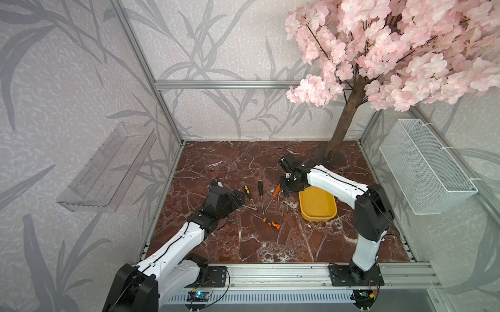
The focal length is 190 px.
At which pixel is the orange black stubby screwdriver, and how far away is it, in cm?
(277, 226), 85.8 cm
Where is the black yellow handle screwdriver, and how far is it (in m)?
(246, 188), 0.984 m
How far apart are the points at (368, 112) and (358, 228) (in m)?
0.833
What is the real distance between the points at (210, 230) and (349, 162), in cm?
87.1
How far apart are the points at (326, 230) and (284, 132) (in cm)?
62.9
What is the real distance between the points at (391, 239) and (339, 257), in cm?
25.3
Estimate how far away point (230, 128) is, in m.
1.201
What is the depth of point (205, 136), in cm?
125.8
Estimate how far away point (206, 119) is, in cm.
114.9
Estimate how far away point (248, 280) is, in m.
0.744
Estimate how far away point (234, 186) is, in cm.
101.8
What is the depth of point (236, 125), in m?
1.188
